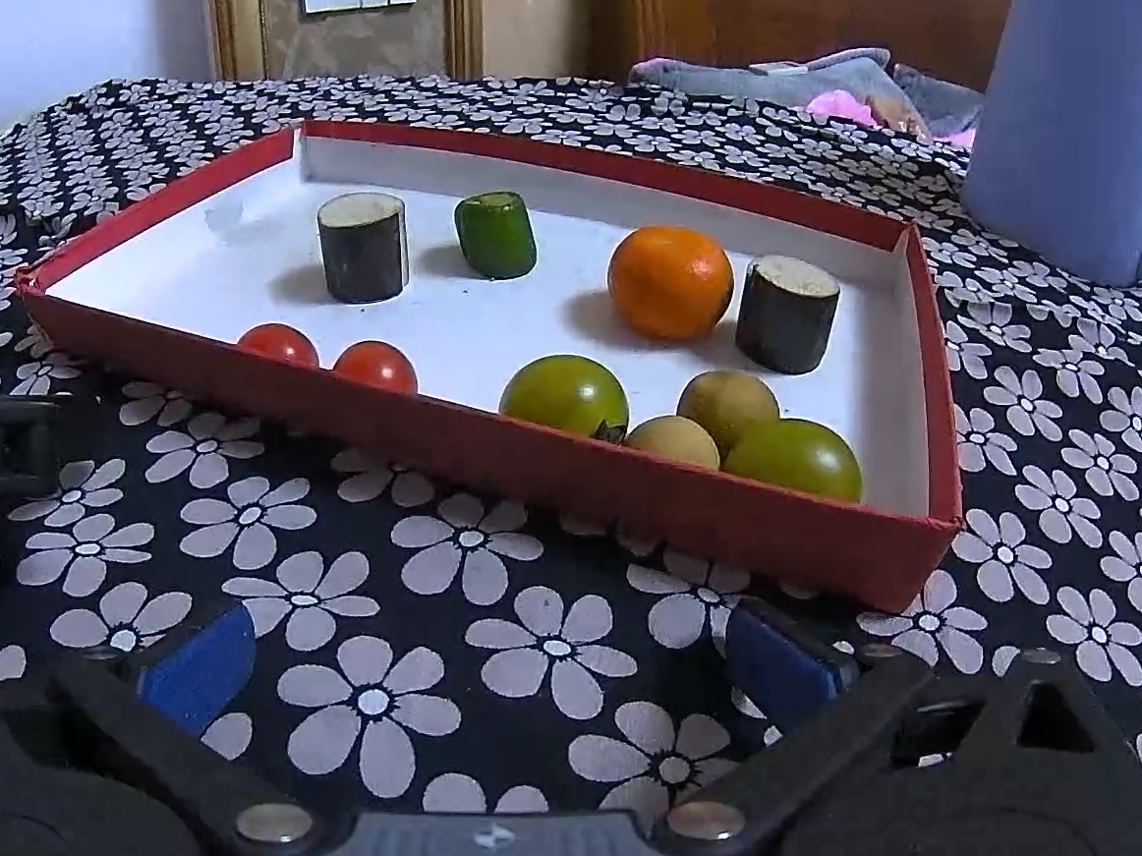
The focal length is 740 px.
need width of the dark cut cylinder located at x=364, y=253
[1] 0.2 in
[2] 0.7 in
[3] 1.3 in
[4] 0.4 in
[3]
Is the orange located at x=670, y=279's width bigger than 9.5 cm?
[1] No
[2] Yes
[1]
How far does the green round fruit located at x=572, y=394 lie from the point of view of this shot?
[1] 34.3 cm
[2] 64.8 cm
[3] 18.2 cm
[3]
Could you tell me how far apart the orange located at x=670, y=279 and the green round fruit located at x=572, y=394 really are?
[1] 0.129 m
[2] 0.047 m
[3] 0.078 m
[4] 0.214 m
[3]
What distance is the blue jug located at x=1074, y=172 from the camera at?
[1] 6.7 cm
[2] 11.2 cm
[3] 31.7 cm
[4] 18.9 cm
[3]
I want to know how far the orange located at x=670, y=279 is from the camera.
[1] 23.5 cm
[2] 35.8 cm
[1]
